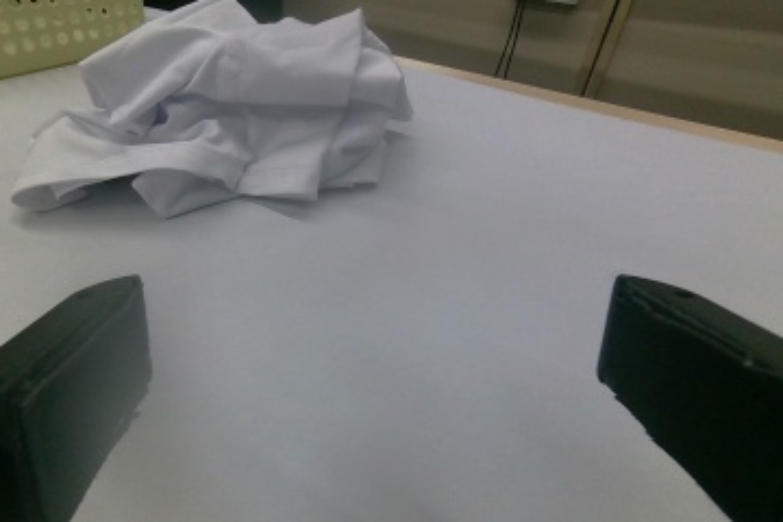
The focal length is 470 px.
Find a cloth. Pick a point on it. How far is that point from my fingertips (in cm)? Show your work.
Where the fingertips would meet: at (367, 296), depth ≈ 11.2 cm
Cloth: at (229, 103), depth ≈ 24.7 cm
Forward = object depth - fingertip depth = 24.7 - 11.2 = 13.5 cm
Right of the fingertips ≈ -6.1 cm
Down from the fingertips ≈ -9.1 cm
Total distance = √(forward² + right² + down²) = √(13.5² + (-6.1)² + (-9.1)²) = 17.4 cm
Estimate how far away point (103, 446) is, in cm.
7.2
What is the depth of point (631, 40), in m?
1.22
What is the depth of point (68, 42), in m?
0.41
